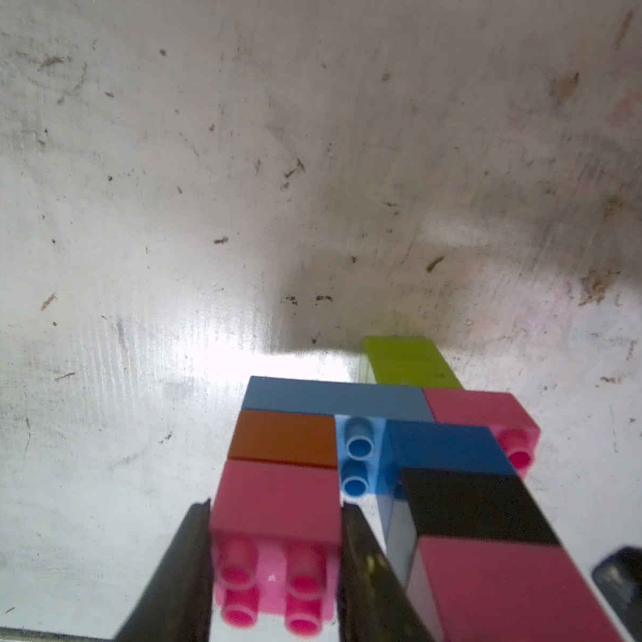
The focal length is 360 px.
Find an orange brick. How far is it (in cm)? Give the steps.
Location: (282, 437)
Edge pixels: (234, 433), (336, 442)
Size in pixels = √((336 - 234)² + (442 - 433)²) = 102 px
Actual size ≈ 3.2 cm
Distance = focal length · actual size / size in pixels = 360 · 3.2 / 102 = 11.3 cm
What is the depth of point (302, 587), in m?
0.081
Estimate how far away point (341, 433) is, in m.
0.120
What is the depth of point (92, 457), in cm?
19.9
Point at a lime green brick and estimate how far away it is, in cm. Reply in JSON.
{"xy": [406, 362], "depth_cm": 15.1}
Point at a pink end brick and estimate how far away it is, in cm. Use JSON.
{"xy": [274, 522], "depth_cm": 8.5}
